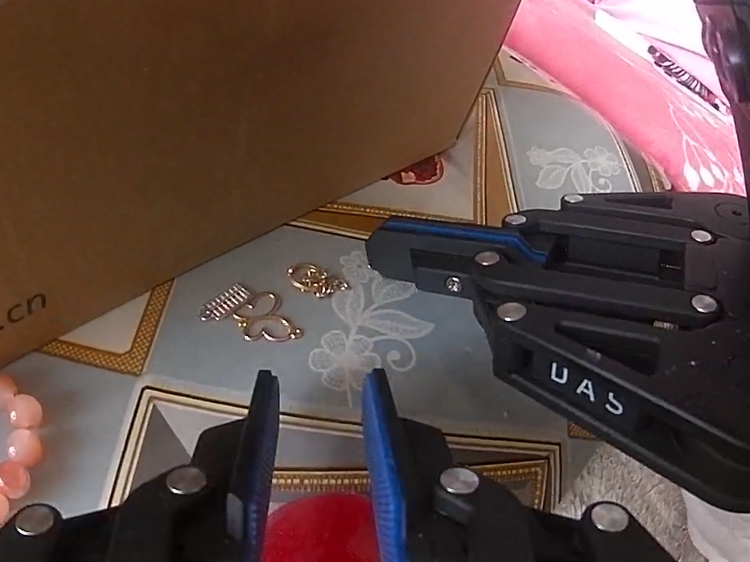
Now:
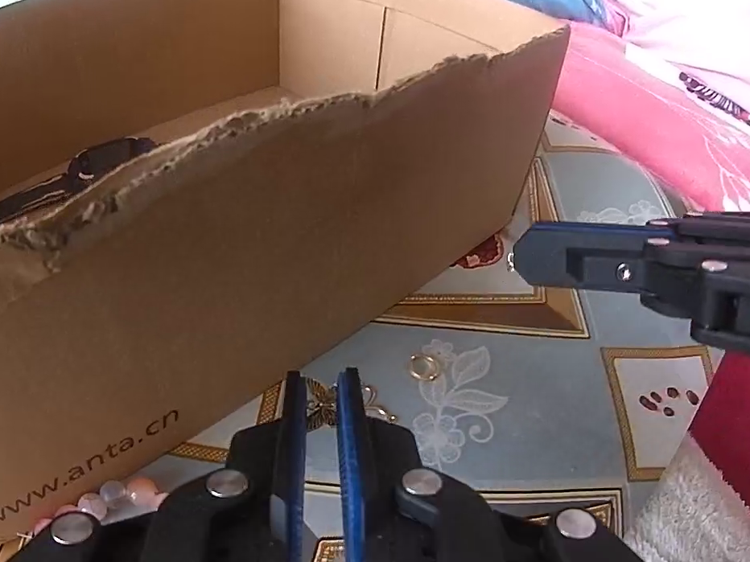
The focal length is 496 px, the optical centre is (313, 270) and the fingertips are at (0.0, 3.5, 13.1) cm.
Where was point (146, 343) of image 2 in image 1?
out of view
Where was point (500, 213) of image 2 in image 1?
[443, 132]
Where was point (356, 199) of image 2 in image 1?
[270, 59]
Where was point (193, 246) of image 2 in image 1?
[60, 69]
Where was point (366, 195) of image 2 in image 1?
[282, 57]
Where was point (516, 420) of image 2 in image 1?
[442, 352]
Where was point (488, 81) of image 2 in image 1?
out of view
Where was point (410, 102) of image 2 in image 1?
out of view
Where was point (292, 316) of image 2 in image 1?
[184, 194]
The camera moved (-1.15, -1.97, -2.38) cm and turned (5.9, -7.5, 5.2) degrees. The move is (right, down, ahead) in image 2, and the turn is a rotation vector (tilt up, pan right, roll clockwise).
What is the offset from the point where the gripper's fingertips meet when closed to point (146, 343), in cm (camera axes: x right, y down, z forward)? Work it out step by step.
Same point in image 1: out of view, so can't triangulate
Depth by eye ≈ 12.2 cm
Right of the camera ≈ -4.3 cm
Down from the camera ≈ 1.9 cm
From the fingertips = (right, down, depth) - fingertips = (-4.3, 1.9, 12.2) - (0.0, 3.5, 13.1) = (-4.3, -1.6, -0.9) cm
Would the fingertips close on that exact spot? maybe
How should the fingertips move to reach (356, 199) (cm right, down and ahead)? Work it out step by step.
Same point in image 1: (270, 59)
Lens distortion: too large to triangulate
Depth by eye ≈ 14.6 cm
Right of the camera = (x - centre x) * depth / focal length = (356 - 313) * 14.6 / 496 = 1.3 cm
Down from the camera = (y - centre y) * depth / focal length = (199 - 270) * 14.6 / 496 = -2.1 cm
From the fingertips = (right, down, depth) - fingertips = (1.3, -2.1, 14.6) - (0.0, 3.5, 13.1) = (1.3, -5.6, 1.5) cm
Would the fingertips close on that exact spot? no
